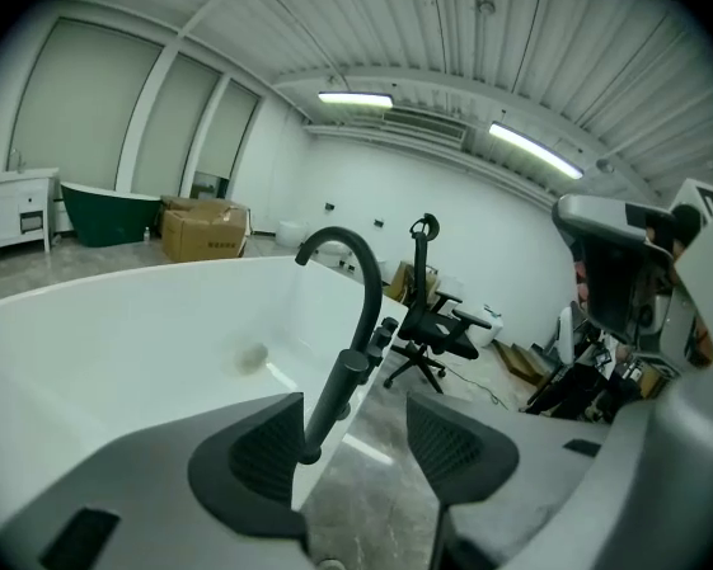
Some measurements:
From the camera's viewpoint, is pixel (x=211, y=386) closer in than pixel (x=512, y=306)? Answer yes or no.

Yes

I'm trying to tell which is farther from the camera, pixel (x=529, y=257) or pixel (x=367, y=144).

pixel (x=367, y=144)

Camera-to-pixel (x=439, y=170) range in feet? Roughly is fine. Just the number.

10

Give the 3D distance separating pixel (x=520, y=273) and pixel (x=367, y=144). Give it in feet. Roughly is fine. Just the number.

12

